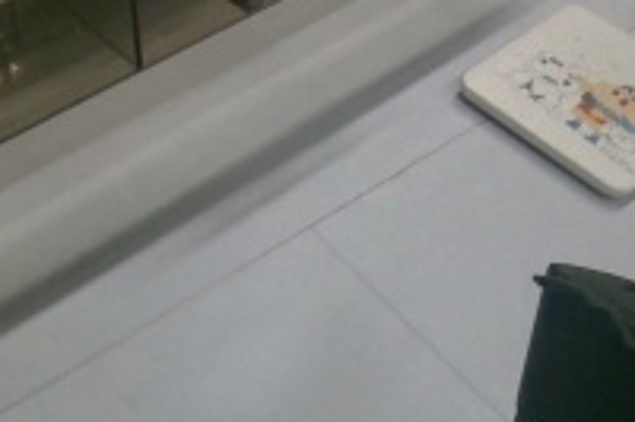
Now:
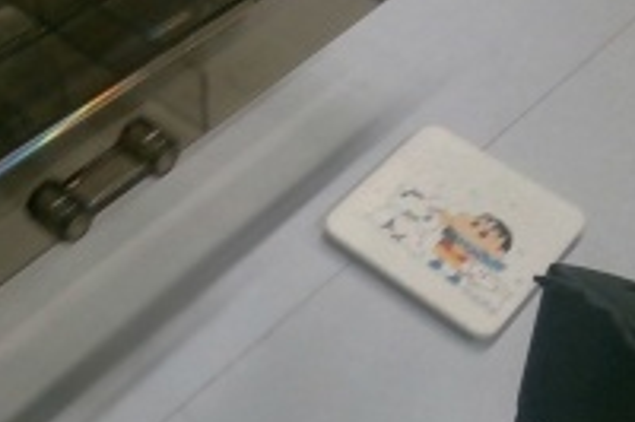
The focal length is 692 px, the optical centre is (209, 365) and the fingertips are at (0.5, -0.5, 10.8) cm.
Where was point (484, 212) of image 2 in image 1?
[626, 84]
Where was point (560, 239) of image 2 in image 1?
out of view
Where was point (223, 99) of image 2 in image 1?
out of view
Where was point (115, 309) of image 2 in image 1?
[248, 137]
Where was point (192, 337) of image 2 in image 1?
[326, 166]
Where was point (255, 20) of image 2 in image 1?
out of view
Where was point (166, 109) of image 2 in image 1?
out of view
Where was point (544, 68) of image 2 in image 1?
out of view
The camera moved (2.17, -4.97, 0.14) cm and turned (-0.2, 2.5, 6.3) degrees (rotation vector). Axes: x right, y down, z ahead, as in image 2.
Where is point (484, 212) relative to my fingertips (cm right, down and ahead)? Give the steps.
Match in image 1: (626, 84)
Lens distortion: small
Without the rotation = (626, 84) rotated by (0.2, -2.5, -6.3) degrees = (554, 46)
Parallax in y = 46 - 212 = -166 px
Pixels from centre = 46 - 365 = -319 px
Depth = (focal length * move down - pixels from centre * move ahead) / parallax = (692 * (-4.97) - (-319) * 0.14) / (-166) = (-3439.24 - (-44.66)) / (-166) = -3394.58 / (-166) = 20.4 cm
Right of the camera = (x - centre x) * depth / focal length = (484 - 209) * 20.4 / 692 = 8.1 cm
Down from the camera = (y - centre y) * depth / focal length = (212 - 365) * 20.4 / 692 = -4.5 cm
From the fingertips = (right, down, depth) - fingertips = (8.1, -4.5, 20.4) - (0.5, -0.5, 10.8) = (7.6, -4.0, 9.6) cm
Between the fingers? no
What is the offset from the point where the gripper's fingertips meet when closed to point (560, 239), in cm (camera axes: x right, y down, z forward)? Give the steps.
Match in image 1: out of view, so can't triangulate
Depth by eye: about 19.8 cm
Right of the camera = (x - centre x) * depth / focal length = (560 - 209) * 19.8 / 692 = 10.0 cm
Down from the camera = (y - centre y) * depth / focal length = (239 - 365) * 19.8 / 692 = -3.6 cm
From the fingertips = (right, down, depth) - fingertips = (10.0, -3.6, 19.8) - (0.5, -0.5, 10.8) = (9.5, -3.1, 9.0) cm
Between the fingers? no
